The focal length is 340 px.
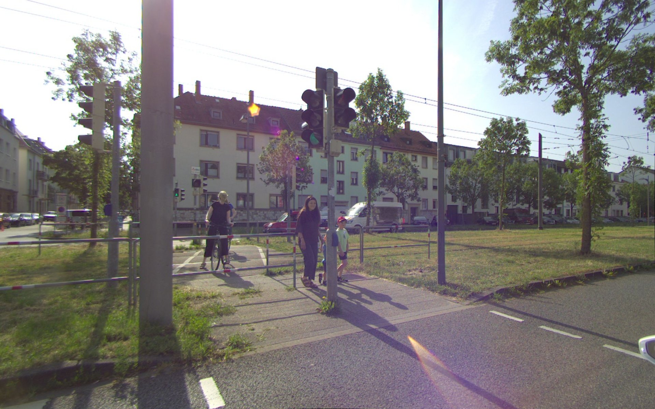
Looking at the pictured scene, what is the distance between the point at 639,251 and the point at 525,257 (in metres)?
4.84

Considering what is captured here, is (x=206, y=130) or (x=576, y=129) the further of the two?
(x=206, y=130)

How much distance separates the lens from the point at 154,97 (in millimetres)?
3880

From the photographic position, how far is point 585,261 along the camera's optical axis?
342 inches

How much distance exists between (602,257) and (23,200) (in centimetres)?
7140

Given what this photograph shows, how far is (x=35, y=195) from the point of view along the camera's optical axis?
190 ft

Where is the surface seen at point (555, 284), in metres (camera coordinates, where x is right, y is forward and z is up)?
(4.44, 6.62, -1.46)

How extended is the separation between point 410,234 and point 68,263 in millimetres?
14912

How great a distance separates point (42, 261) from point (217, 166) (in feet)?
93.0

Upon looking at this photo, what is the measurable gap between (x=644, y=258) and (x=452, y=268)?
6318mm

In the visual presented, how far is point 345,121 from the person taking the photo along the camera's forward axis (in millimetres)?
4836

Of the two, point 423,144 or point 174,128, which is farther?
point 423,144

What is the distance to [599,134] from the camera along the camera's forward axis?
10180mm

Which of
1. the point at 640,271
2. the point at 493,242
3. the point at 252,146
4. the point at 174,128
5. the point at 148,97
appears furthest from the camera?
the point at 252,146

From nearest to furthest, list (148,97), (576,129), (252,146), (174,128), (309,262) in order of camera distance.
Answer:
(148,97) → (309,262) → (576,129) → (174,128) → (252,146)

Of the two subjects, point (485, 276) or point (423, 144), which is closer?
point (485, 276)

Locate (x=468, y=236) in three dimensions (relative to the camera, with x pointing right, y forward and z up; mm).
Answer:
(7126, 17253, -1474)

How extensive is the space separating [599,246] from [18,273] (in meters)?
17.3

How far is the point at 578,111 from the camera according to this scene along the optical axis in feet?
33.0

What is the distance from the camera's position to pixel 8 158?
4469cm

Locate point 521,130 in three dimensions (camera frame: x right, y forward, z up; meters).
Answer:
(15.29, 26.78, 5.83)

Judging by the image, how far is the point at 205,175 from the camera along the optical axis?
115 ft

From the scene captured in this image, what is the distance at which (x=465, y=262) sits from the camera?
8.55m
